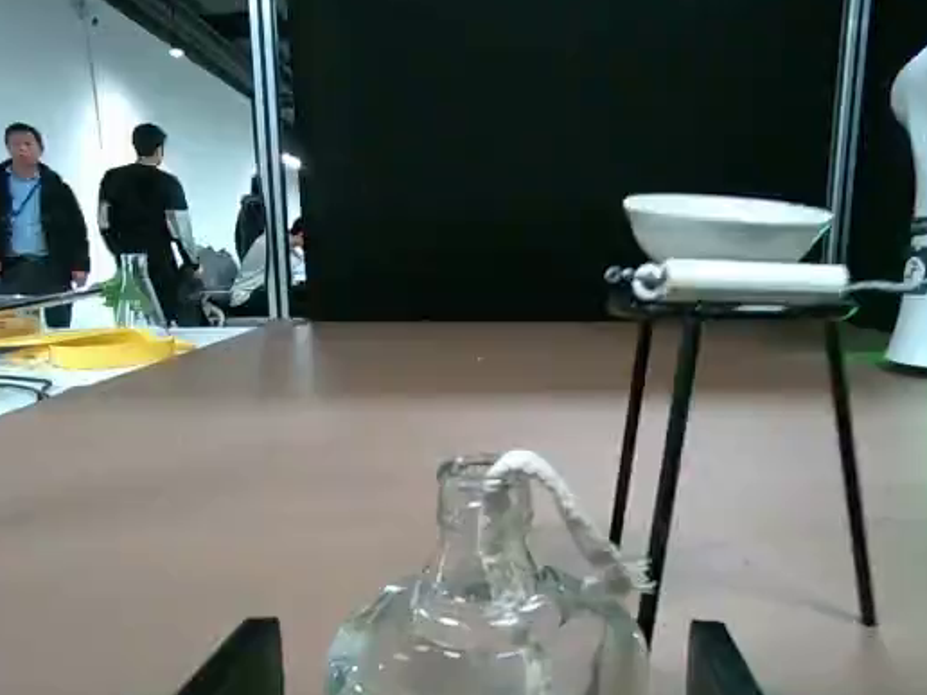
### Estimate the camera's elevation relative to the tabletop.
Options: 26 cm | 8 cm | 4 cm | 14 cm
14 cm

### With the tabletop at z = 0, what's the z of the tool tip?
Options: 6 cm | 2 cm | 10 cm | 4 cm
6 cm

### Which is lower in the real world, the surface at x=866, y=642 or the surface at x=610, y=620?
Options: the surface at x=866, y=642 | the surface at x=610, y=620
the surface at x=866, y=642

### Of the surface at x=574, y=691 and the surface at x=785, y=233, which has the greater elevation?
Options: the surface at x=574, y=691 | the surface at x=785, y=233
the surface at x=785, y=233

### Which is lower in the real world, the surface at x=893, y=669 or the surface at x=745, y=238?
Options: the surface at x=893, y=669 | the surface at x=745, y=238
the surface at x=893, y=669

